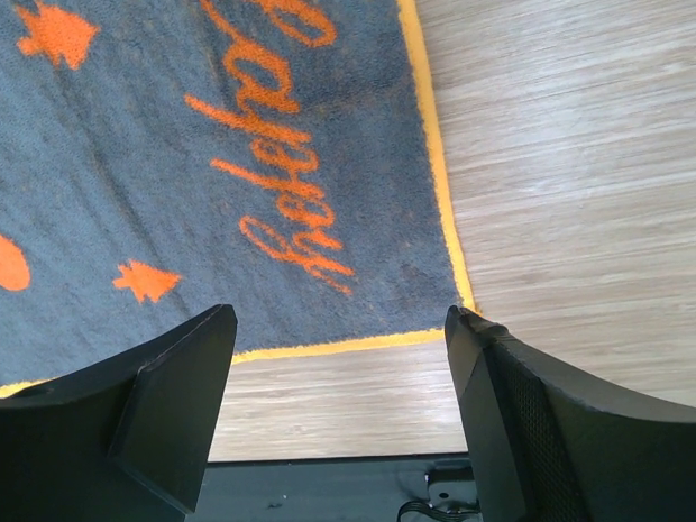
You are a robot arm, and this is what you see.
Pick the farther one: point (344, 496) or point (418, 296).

point (344, 496)

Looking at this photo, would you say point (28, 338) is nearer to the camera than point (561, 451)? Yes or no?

no

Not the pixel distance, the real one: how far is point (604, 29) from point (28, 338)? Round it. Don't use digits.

thirty-four centimetres

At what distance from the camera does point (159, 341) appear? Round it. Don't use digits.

eleven centimetres

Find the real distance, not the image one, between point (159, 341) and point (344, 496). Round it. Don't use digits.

twenty-six centimetres

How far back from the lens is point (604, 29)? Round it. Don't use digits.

fifteen centimetres

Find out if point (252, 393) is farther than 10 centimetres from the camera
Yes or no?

yes

